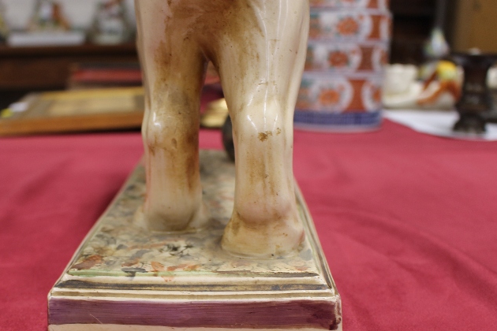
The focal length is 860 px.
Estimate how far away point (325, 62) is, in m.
1.653
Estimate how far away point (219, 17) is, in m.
0.852
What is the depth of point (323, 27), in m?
1.627
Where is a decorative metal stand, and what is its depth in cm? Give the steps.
Pixel: (474, 91)
Endpoints: (470, 132), (478, 53)
Span in the image = √((478 − 470)² + (132 − 53)²) = 79 px
Actual span ≈ 15.2 cm
Distance from the camera = focal length × actual span / span in the image = 860 × 15.2 / 79 = 165.5 cm
